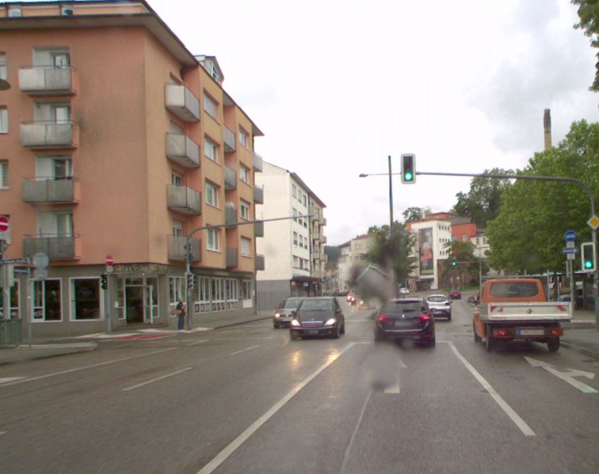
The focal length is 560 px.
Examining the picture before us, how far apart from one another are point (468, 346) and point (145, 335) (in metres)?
18.7

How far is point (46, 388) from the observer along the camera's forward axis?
1111 cm

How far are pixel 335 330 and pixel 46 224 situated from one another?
18999 millimetres

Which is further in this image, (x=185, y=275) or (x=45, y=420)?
(x=185, y=275)

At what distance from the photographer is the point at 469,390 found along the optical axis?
801cm

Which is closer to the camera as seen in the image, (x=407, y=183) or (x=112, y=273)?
(x=407, y=183)

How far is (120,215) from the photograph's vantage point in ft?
104

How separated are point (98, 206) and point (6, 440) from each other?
26423 mm

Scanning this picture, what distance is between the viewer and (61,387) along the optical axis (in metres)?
11.1

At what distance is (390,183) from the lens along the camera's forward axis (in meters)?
41.9

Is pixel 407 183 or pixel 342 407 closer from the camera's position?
pixel 342 407

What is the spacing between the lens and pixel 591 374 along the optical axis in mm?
9128

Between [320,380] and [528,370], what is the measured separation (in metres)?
3.86

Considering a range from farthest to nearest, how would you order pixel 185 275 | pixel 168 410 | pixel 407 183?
pixel 185 275
pixel 407 183
pixel 168 410

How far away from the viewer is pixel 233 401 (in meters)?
8.09

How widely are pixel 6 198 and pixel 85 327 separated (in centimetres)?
771

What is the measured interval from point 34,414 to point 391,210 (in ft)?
116

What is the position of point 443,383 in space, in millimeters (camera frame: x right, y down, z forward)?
(2352, 2335, 8681)

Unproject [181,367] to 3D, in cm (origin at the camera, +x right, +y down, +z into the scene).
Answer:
(-253, 290, 1297)

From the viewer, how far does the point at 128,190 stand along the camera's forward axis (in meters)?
31.8

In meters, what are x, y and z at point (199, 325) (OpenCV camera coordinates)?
(-5.63, 5.25, 34.43)

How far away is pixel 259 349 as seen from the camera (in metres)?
17.2

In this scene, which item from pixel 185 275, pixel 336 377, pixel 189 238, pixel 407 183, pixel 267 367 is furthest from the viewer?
pixel 189 238
